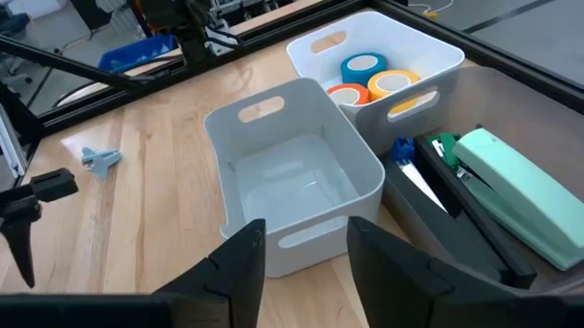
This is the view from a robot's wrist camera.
**Does the ray from the fingers go within 5 centimetres of the white bin at x=300, y=169? Write 1 for yes and 0 for no.**
0

**what is distance of the white bin at x=300, y=169 to the camera
Roughly is fine. Spell it out.**
thirty-eight centimetres

**Need to know: does aligning with the mint-green stapler require a leftward move of the jaws? Write 1 for yes and 0 for no.**
0

**How deep is the mint-green stapler relative to the fingertips, in the gripper's pointing direction? Roughly is fine. Spell it out.**
eleven centimetres

